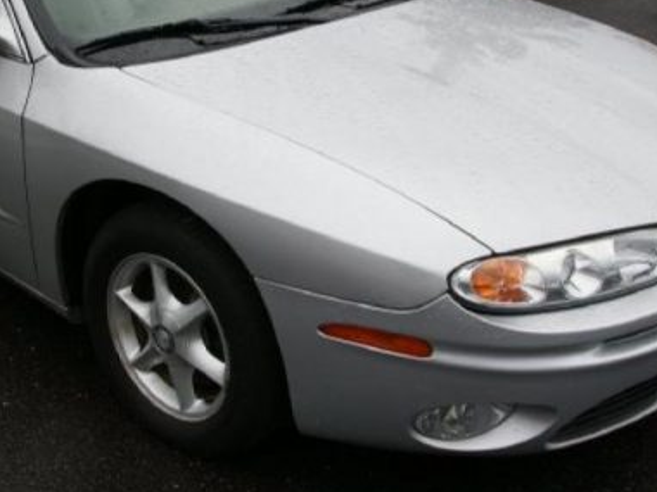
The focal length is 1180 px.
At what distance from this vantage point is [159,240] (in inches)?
115

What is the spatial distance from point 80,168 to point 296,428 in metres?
0.89

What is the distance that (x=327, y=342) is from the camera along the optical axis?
271 centimetres

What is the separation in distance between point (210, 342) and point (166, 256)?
0.86 ft

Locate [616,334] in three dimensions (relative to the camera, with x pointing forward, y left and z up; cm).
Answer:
(265, -62, -19)

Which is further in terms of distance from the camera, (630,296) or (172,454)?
(172,454)

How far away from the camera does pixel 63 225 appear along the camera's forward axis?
10.6ft

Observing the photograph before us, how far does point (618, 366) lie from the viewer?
2.69 metres

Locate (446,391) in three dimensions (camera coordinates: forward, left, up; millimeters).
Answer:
(2661, -257, -318)

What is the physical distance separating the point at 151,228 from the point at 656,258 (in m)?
1.20

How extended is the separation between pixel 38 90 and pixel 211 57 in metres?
0.49

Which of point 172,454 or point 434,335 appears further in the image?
point 172,454

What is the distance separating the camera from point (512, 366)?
8.57 ft

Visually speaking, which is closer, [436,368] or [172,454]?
[436,368]

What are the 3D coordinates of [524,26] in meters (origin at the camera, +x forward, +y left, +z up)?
(3.80, -0.62, 0.70)

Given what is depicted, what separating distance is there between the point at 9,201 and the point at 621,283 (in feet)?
5.65

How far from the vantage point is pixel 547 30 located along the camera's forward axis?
3.79 m

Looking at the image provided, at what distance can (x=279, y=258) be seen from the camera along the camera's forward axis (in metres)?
2.69

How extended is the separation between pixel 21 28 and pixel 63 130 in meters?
0.40

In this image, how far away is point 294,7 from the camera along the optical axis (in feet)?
11.8

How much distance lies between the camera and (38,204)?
3254 mm
